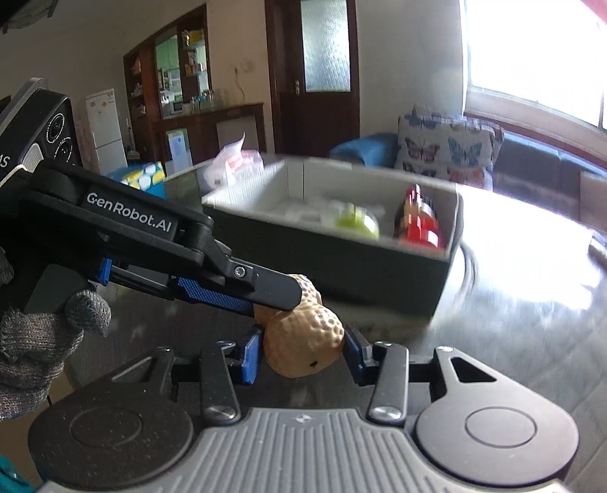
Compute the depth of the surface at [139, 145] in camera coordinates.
3.78 m
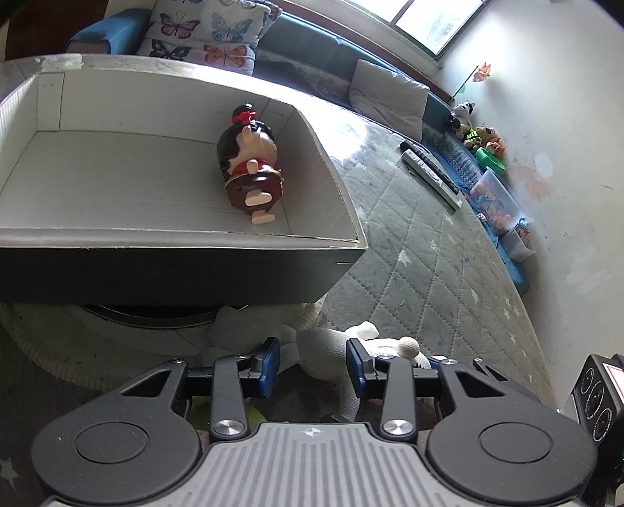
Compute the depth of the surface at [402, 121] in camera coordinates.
1.69 m
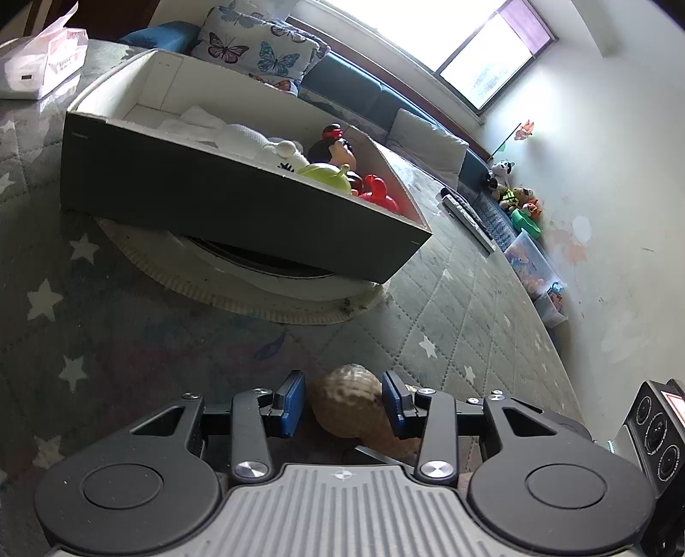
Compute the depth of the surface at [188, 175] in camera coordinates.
0.15 m
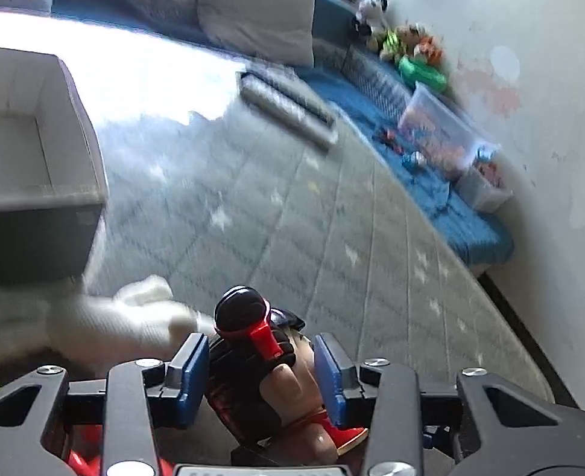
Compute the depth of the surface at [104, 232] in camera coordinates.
0.30 m
